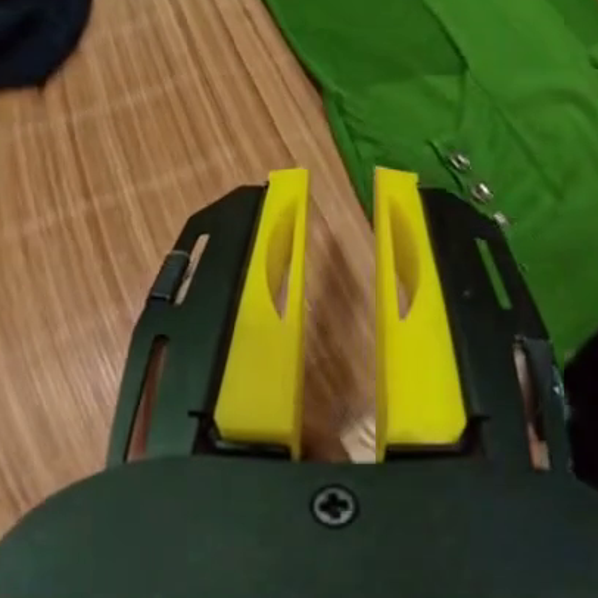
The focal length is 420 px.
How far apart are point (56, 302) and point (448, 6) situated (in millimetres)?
401

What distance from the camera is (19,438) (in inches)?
7.68

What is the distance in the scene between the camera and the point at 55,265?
0.216 meters

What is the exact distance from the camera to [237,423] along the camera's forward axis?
72mm

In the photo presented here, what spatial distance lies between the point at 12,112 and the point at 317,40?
0.227 metres

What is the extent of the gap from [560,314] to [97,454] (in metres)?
0.316

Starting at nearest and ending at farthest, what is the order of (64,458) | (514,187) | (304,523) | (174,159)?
(304,523)
(64,458)
(174,159)
(514,187)

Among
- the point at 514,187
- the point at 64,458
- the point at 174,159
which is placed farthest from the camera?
the point at 514,187

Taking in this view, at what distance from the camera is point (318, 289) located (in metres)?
0.242

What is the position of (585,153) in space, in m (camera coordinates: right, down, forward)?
(0.268, -0.121, 0.312)

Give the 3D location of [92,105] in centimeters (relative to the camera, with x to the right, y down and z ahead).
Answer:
(-13.9, -11.8, 23.3)

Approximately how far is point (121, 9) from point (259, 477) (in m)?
0.329

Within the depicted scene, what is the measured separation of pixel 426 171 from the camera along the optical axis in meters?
0.265

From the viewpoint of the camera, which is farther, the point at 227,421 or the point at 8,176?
the point at 8,176

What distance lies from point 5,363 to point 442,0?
17.63 inches

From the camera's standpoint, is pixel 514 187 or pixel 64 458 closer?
pixel 64 458

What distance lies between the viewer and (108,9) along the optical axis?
24.3cm

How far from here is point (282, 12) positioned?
10.43 inches

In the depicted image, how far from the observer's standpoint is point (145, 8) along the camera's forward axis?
0.819 feet

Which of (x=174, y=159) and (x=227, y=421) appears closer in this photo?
(x=227, y=421)

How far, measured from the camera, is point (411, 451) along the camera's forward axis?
0.069m

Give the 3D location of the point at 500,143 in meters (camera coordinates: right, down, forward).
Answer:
(0.161, -0.117, 0.288)
